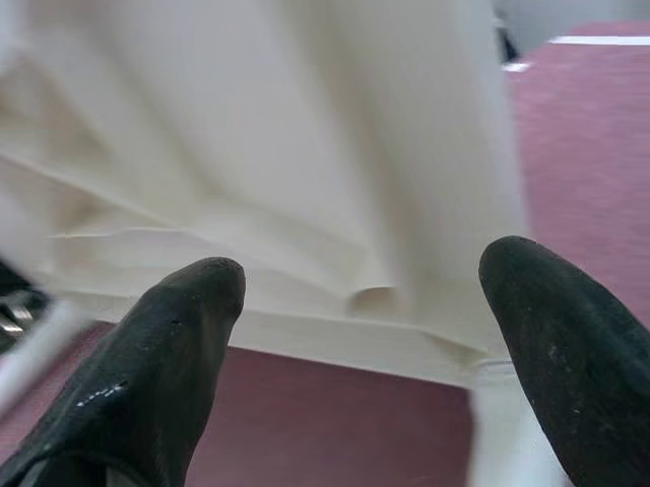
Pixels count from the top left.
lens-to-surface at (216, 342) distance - 0.086 metres
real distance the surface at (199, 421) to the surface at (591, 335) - 0.068 metres
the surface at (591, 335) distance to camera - 0.064 metres
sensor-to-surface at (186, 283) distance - 0.079 metres
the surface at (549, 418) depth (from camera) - 0.074 metres
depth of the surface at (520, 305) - 0.081 metres
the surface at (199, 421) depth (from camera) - 0.075 metres
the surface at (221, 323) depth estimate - 0.088 metres
